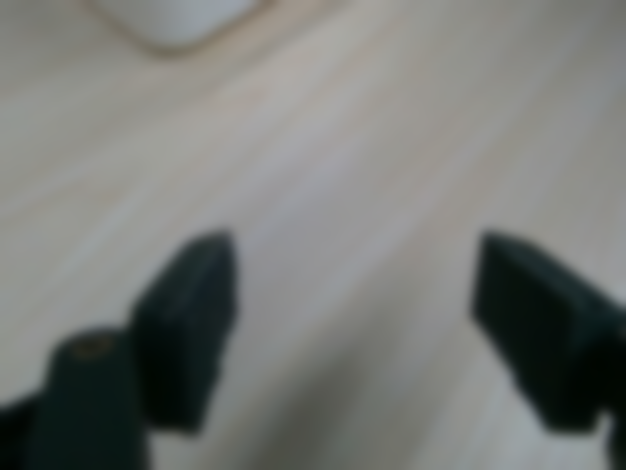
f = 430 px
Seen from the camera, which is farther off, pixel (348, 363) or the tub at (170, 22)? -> It would be the tub at (170, 22).
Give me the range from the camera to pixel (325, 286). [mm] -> Roughly 159 millimeters from the viewpoint.
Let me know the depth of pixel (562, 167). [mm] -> 191 millimeters.
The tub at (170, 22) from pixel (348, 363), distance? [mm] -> 172 millimeters
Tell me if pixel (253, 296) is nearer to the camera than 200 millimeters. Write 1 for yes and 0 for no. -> 1
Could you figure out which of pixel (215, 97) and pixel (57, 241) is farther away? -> Pixel (215, 97), it's more distant.
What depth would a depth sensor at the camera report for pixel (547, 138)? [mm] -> 199 millimeters or so.
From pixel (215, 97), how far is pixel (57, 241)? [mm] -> Estimated: 94 millimeters.
